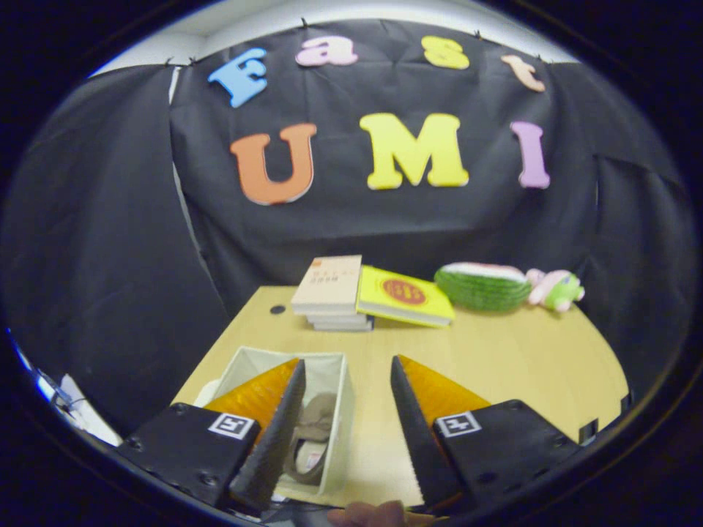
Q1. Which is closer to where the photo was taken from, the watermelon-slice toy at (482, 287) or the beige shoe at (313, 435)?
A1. The beige shoe

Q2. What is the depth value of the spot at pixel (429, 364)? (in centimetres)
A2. 46.1 centimetres

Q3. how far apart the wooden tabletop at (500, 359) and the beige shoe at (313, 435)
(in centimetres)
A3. 43.0 centimetres

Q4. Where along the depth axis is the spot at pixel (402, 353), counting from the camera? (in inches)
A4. 19.7 inches

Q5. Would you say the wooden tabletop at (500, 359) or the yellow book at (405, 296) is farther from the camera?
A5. The yellow book

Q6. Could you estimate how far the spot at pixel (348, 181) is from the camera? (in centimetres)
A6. 71.5 centimetres

